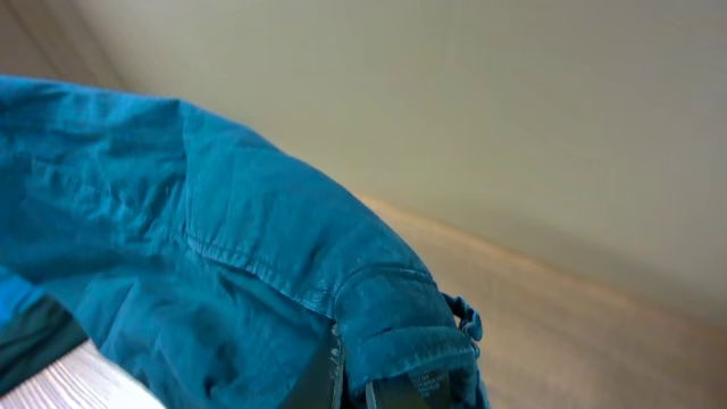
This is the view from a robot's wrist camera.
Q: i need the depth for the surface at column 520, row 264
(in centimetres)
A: 59.5 centimetres
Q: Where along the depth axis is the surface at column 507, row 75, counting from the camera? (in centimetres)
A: 40.0 centimetres
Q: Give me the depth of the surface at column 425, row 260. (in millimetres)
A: 614 millimetres
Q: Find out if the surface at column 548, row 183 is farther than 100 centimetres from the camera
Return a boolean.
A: false
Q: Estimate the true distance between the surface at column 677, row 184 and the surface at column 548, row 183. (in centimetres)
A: 13.0 centimetres
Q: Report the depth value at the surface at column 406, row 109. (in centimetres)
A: 51.0 centimetres
